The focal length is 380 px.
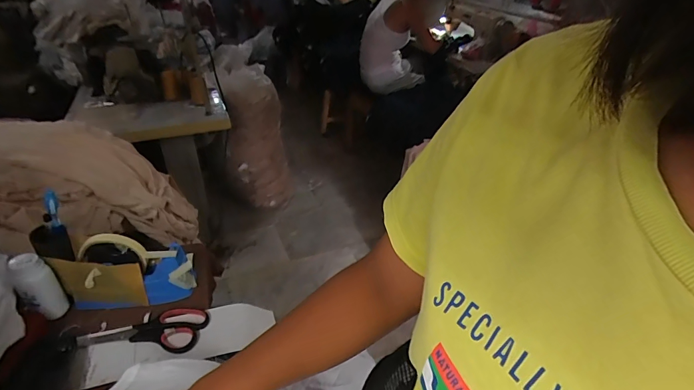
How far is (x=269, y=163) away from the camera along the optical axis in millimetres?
1868

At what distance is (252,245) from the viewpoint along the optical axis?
5.992 feet

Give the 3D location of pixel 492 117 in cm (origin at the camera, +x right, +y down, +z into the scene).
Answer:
(8.9, -4.7, 23.1)

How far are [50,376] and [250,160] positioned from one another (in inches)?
54.72

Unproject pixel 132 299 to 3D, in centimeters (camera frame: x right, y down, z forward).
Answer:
(-31.2, 15.2, 54.6)

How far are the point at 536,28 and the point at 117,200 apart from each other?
2318 mm

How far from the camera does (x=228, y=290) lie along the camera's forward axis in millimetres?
1558

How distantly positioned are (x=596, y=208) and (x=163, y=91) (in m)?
1.487

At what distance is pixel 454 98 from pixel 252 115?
1.074 m

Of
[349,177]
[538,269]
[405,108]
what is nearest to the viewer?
[538,269]

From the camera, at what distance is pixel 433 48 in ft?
7.301

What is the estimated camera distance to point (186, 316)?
0.537m

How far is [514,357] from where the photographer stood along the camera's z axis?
0.595ft

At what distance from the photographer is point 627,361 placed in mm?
143

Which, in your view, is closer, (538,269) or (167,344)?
(538,269)

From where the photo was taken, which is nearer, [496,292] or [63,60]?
[496,292]

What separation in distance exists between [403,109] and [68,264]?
5.561ft

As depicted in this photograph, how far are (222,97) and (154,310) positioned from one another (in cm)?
107.5

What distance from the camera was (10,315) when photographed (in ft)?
1.539

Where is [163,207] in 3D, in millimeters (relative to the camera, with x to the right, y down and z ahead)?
(-372, 26, 764)

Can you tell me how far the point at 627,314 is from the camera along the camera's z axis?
0.143 m

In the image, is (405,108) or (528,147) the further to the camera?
(405,108)

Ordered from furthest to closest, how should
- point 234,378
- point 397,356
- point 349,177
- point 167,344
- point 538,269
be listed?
point 349,177, point 167,344, point 397,356, point 234,378, point 538,269
